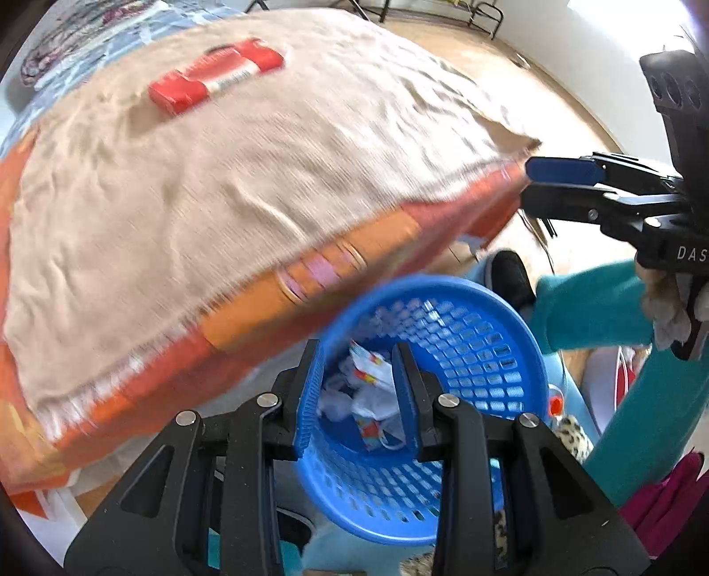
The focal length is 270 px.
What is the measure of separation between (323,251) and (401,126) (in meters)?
0.149

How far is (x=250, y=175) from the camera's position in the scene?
0.565 ft

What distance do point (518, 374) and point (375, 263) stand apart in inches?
8.35

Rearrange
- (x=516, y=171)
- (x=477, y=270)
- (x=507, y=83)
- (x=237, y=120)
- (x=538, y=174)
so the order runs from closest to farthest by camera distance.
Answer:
(x=538, y=174) < (x=237, y=120) < (x=516, y=171) < (x=477, y=270) < (x=507, y=83)

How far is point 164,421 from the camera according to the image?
0.608 feet

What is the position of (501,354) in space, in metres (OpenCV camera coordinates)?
(0.163, 0.083, 0.269)

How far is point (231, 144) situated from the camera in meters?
0.177

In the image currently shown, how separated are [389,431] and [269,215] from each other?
15.57 inches

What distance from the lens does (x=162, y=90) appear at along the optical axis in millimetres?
166

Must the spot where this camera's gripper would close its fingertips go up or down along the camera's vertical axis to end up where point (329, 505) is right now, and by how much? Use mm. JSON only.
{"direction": "down", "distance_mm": 137}

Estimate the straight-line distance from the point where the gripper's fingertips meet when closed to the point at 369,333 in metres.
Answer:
0.237

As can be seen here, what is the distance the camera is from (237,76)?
193 millimetres

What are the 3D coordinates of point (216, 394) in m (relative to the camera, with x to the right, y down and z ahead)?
(-0.146, 0.119, 0.241)

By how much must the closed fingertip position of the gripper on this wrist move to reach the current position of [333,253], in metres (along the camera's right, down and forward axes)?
(-0.014, -0.052, 0.042)

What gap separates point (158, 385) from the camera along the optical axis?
0.124m

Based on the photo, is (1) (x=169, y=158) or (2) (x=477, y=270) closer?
(1) (x=169, y=158)

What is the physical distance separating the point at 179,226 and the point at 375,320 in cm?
21.0

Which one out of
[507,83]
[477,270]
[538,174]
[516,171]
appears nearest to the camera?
[538,174]

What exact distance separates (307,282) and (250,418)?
0.103 metres

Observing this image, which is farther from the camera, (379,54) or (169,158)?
(379,54)

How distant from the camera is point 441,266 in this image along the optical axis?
0.549 metres

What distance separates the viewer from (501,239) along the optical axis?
0.615 m

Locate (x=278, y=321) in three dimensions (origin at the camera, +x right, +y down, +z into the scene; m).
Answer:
(-0.047, 0.024, 0.158)

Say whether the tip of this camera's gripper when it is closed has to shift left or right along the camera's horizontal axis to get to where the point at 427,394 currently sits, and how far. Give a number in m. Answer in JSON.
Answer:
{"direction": "right", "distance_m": 0.023}

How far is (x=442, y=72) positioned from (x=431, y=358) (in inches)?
17.47

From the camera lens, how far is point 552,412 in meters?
0.453

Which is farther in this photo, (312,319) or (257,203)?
(312,319)
